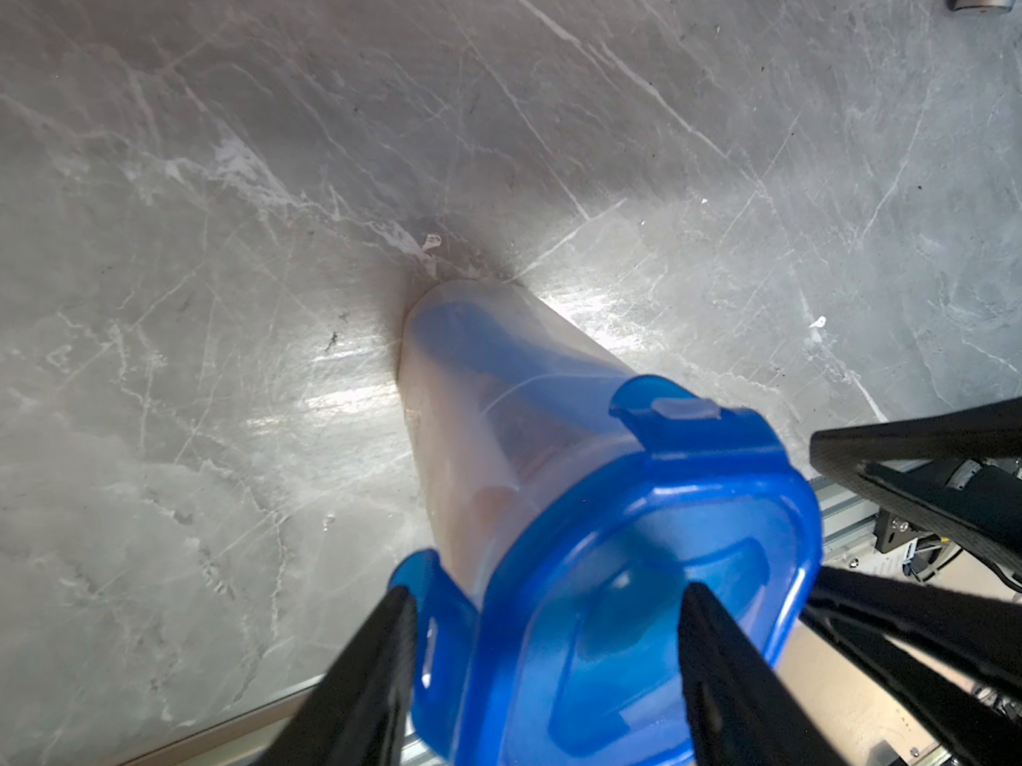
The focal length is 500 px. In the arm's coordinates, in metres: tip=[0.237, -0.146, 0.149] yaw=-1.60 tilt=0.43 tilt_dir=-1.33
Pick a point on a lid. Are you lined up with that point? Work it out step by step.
Lid: at (664, 509)
Spot straight below the gripper: (550, 611)
Gap right in the picture ≈ 0.016 m
Gap up in the picture ≈ 0.024 m
Picture right, in the arm's axes = (cos(yaw), sin(yaw)) = (cos(-1.60), sin(-1.60)) = (-0.029, -1.000)
Picture up, in the arm's axes = (-sin(yaw), cos(yaw)) = (1.000, -0.029)
Move = gap right · picture right + gap up · picture up = 0.016 · (-0.029, -1.000) + 0.024 · (1.000, -0.029) = (0.024, -0.017) m
Goal = tip + move = (0.237, -0.146) + (0.024, -0.017) = (0.261, -0.163) m
Length of the move = √(0.024² + (-0.017)²) = 0.029 m
Lined up (within 0.02 m)? 0.029 ≥ 0.02, so no
